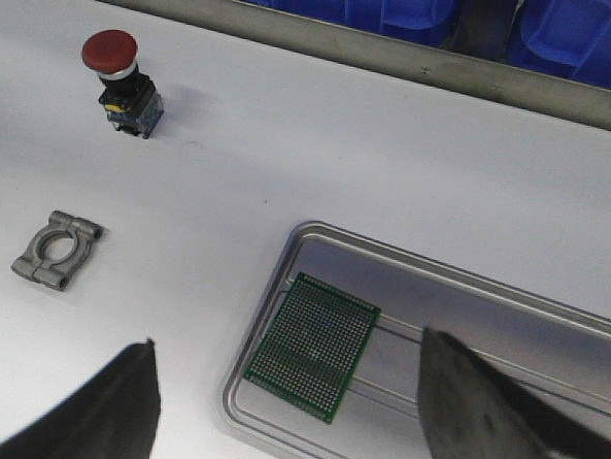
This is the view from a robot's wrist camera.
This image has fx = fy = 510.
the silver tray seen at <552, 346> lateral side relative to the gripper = right
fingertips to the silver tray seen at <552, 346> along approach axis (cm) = 17.5
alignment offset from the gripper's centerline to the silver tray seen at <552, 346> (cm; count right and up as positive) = (16.5, -10.3)
